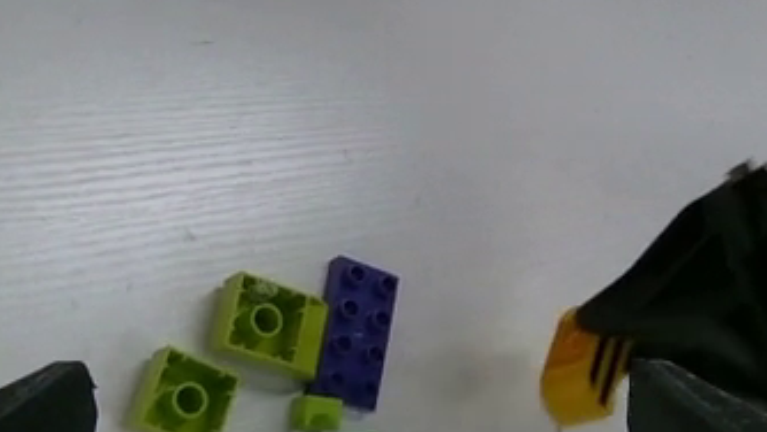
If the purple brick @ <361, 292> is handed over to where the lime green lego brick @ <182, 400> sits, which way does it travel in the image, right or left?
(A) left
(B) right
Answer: (A) left
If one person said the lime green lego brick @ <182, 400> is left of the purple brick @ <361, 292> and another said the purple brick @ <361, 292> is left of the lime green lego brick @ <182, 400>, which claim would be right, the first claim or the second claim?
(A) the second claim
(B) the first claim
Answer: (B) the first claim
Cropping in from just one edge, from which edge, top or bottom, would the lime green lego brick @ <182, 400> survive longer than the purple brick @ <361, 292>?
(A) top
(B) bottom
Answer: (A) top
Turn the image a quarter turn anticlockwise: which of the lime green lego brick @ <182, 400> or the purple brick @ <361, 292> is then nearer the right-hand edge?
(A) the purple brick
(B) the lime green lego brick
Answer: (B) the lime green lego brick
